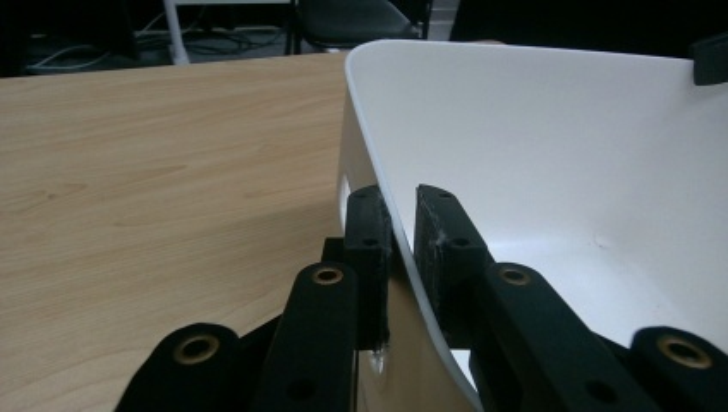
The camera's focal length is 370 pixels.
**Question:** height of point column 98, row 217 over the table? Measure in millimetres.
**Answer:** 0 millimeters.

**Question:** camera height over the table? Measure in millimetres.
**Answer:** 210 millimeters.

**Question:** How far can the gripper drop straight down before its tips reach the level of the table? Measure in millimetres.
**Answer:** 129 millimeters.

